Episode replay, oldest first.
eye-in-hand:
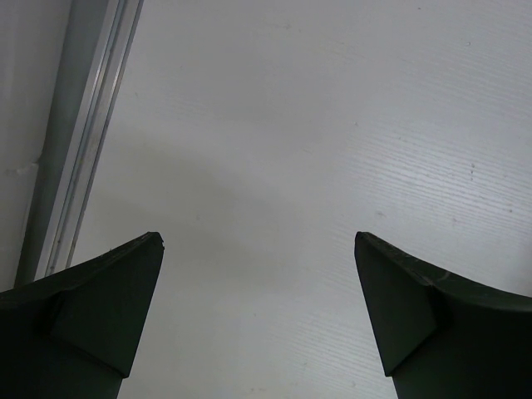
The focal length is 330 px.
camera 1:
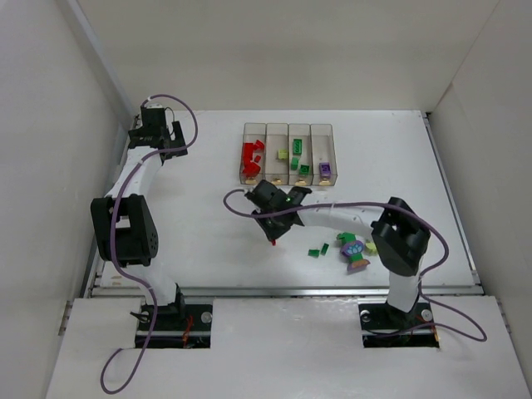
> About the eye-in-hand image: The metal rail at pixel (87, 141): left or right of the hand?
Confirmed: left.
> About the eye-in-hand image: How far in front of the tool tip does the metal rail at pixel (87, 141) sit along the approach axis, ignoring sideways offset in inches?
It's 6.6 inches.
